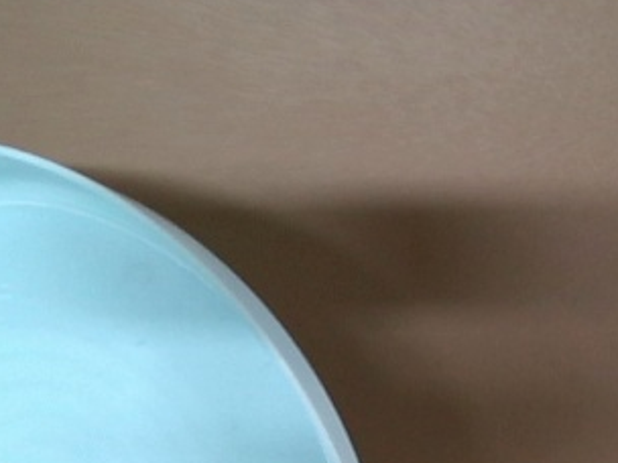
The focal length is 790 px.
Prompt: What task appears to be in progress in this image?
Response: Unclear; possibly handling dishware.

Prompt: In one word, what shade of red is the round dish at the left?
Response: Blue

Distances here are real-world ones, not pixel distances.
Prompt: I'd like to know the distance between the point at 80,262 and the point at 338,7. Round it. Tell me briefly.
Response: 9 cm or so.

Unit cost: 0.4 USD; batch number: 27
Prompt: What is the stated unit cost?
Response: The stated unit cost is 0.4 USD.

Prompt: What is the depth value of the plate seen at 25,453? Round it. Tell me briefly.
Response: 20 cm.

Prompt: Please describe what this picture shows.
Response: The picture shows part of a light blue, round dish with a pale rim on a brown surface, with dark shadows to its right.

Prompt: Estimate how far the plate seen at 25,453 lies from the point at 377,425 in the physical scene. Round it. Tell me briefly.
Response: Just about 9 cm.

